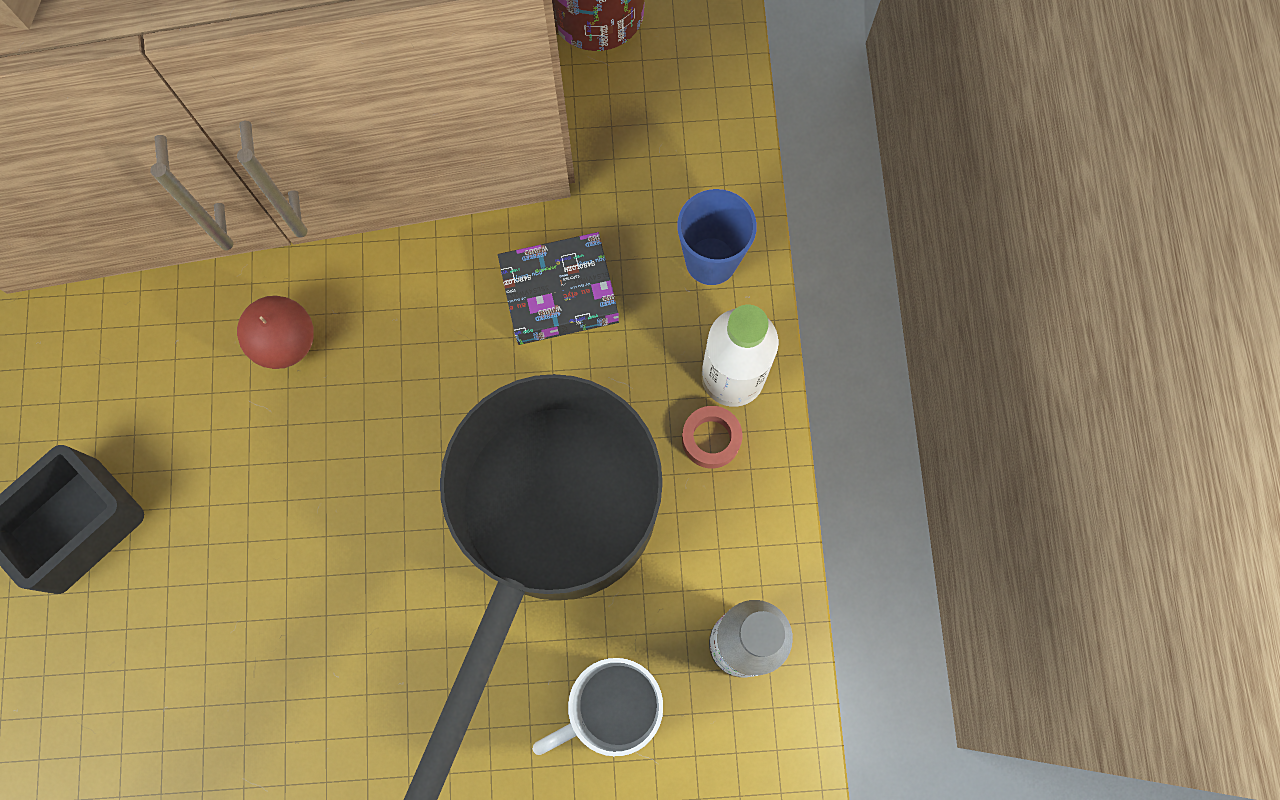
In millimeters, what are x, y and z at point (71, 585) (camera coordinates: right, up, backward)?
(-470, -153, -952)

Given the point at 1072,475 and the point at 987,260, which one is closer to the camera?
the point at 1072,475

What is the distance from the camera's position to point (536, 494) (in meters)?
0.968

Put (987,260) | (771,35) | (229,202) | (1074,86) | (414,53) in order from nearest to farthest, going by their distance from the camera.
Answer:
(414,53) < (229,202) < (1074,86) < (987,260) < (771,35)

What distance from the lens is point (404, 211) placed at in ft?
3.285

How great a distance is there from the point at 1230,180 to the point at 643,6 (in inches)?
20.65

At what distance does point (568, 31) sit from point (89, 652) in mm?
674

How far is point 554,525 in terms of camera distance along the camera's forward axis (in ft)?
3.155

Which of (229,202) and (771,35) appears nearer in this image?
(229,202)

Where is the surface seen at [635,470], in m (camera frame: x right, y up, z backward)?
(-0.004, -0.060, -0.973)

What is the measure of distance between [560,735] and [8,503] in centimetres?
48.6

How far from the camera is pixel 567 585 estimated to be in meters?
0.949

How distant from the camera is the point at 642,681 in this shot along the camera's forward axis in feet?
3.053

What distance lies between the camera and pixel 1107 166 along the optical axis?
102.3 cm

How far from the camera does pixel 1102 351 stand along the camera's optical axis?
1.059 meters

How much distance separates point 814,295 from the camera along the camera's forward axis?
1806 mm

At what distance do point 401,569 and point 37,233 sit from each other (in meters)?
0.394
